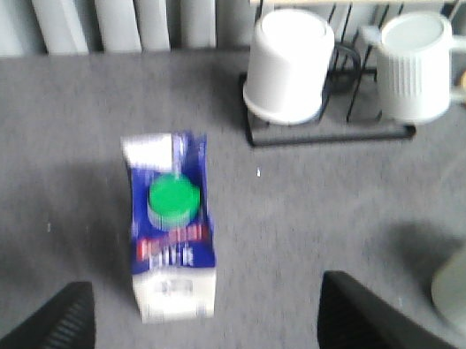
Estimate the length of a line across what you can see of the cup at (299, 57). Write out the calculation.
Actual span ≈ 12.5 cm
Endpoints: (249, 109), (330, 26)
Span in pixels = sqrt((330 - 249)^2 + (109 - 26)^2) = 116 px
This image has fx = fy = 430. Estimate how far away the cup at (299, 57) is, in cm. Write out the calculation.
Depth = focal length * actual span / span in pixels = 430 * 12.5 / 116 = 46.3 cm
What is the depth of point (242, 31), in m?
0.70
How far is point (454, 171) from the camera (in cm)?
58.1
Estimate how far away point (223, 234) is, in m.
0.51
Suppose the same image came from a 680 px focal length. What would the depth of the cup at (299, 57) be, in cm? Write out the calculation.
Depth = focal length * actual span / span in pixels = 680 * 12.5 / 116 = 73.3 cm
